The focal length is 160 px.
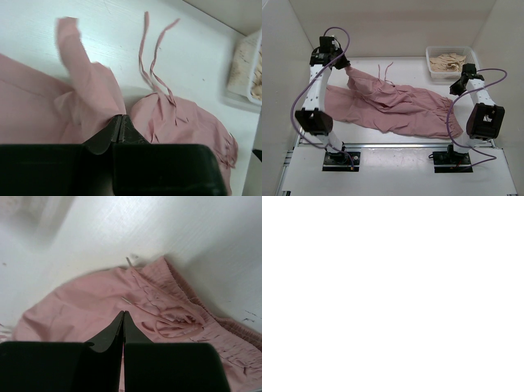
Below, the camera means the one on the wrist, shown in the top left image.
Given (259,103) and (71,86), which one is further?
(259,103)

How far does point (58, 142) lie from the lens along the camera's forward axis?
389mm

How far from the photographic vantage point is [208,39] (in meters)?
0.561

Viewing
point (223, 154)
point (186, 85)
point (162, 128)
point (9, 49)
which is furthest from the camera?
point (223, 154)

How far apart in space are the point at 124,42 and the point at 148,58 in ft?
0.281

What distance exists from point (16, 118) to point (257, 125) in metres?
0.921

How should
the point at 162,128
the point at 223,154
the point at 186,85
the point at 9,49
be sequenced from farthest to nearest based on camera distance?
the point at 223,154 → the point at 186,85 → the point at 162,128 → the point at 9,49

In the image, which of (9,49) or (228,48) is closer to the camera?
(9,49)

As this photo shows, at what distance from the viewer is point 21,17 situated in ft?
1.115

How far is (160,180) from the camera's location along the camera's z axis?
30 mm

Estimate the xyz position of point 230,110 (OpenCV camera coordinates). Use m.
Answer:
(0.397, 0.050, 0.649)

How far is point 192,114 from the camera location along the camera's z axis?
52.9 cm

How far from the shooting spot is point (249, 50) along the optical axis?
0.549 m

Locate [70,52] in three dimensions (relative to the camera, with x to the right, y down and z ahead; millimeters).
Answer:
(-88, -67, 235)

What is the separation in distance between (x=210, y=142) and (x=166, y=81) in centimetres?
28.8

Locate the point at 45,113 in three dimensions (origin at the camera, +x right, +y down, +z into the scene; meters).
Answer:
(-0.201, 0.036, 0.375)

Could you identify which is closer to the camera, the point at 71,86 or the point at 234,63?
the point at 71,86

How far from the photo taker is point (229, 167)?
64.3 cm

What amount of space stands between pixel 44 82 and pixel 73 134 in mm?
141

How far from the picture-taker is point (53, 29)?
366mm

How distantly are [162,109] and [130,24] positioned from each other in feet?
0.815

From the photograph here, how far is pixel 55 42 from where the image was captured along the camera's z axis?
0.372 meters

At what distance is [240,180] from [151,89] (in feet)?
2.091
